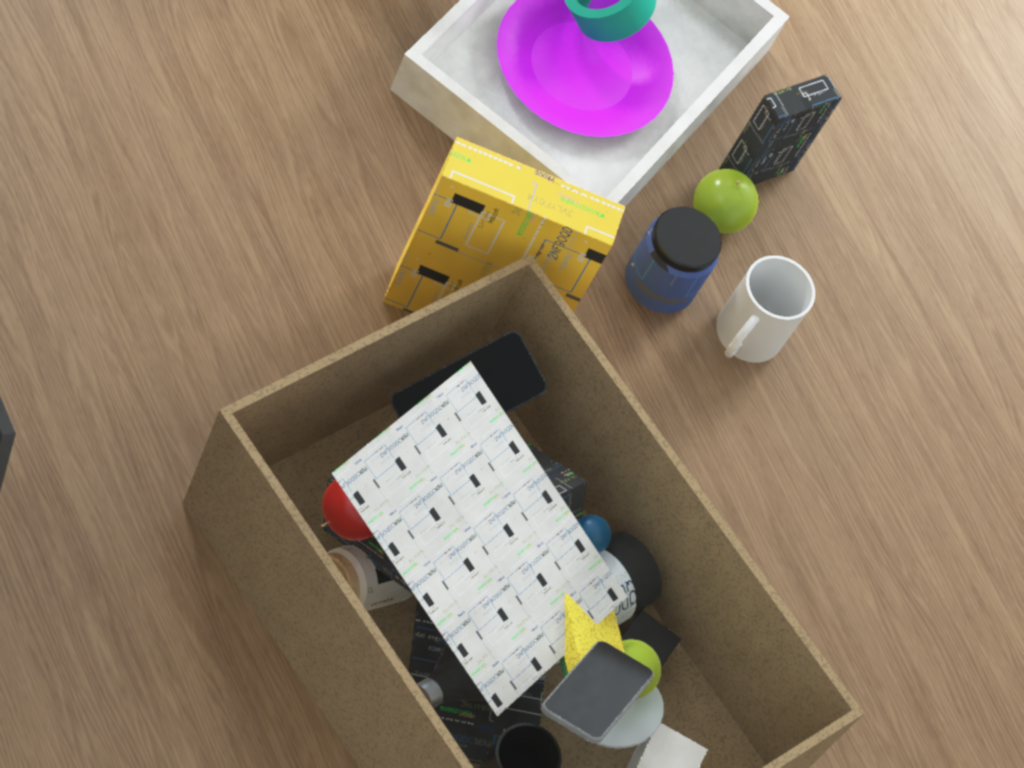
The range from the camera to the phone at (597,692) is 2.87 metres.
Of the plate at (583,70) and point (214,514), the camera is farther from the plate at (583,70).
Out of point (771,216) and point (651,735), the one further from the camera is point (771,216).
